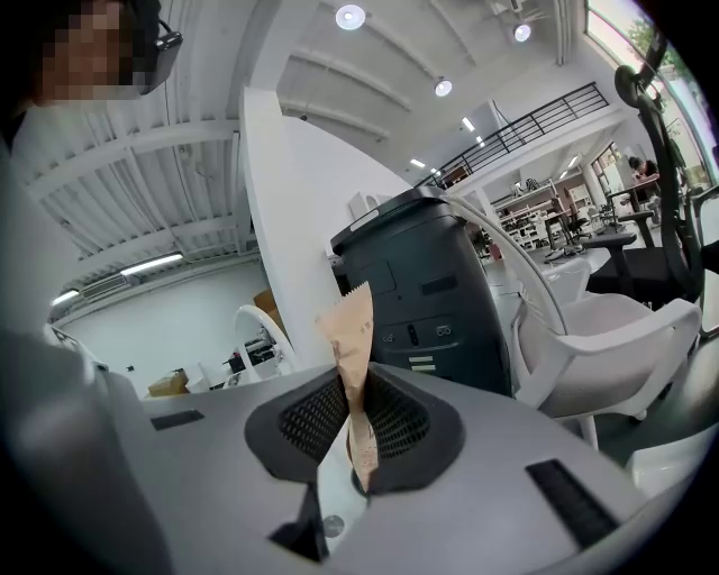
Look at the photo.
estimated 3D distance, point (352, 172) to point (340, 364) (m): 2.699
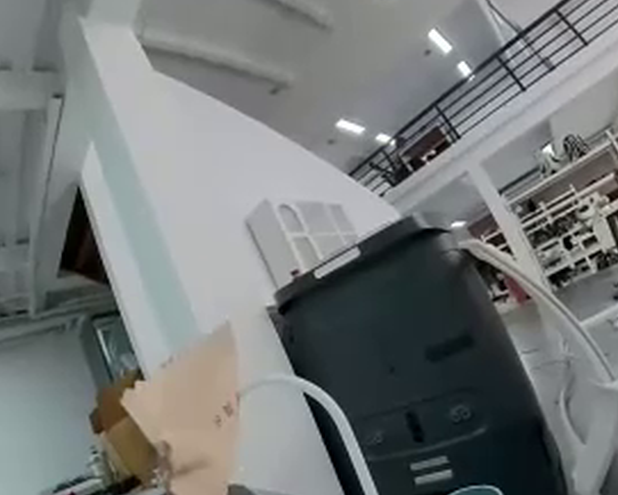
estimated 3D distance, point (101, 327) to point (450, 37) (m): 6.303
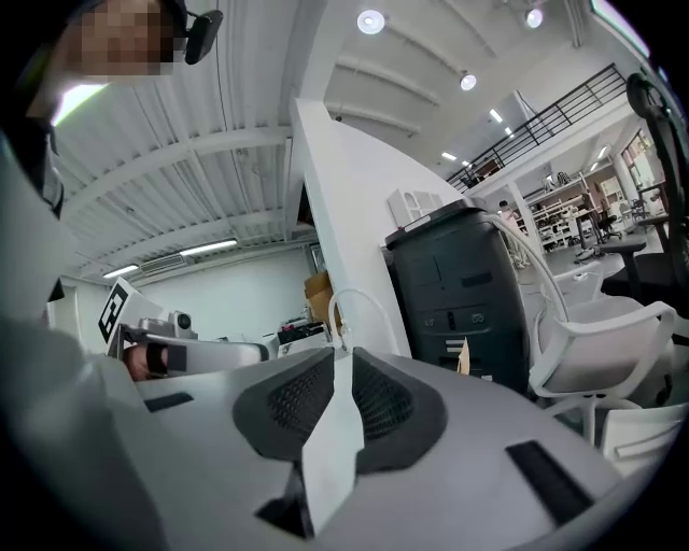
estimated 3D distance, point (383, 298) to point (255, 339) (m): 4.079
